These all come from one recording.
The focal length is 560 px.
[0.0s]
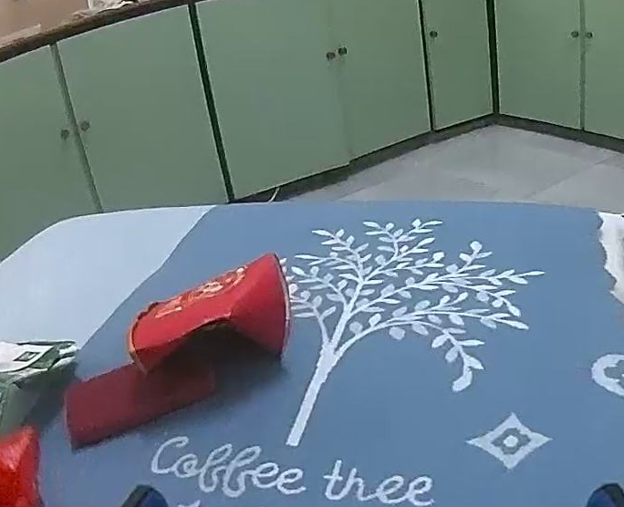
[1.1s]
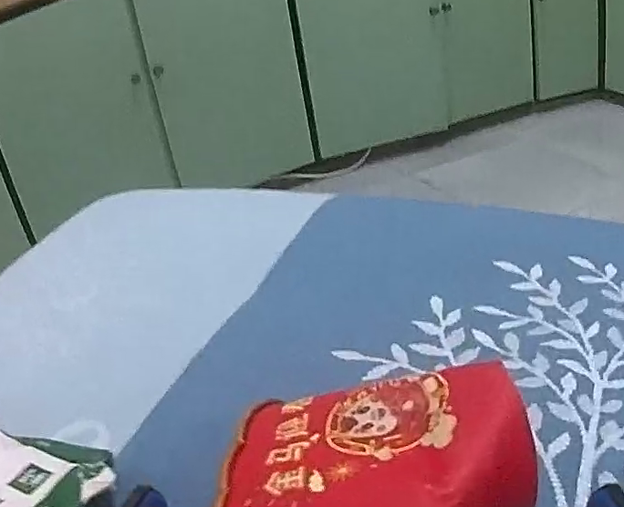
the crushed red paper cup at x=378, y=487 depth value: 0.12 m
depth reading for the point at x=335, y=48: 1.55 m
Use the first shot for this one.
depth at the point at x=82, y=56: 1.42 m
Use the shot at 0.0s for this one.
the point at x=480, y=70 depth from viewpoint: 2.29 m
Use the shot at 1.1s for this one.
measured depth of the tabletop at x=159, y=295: 0.30 m
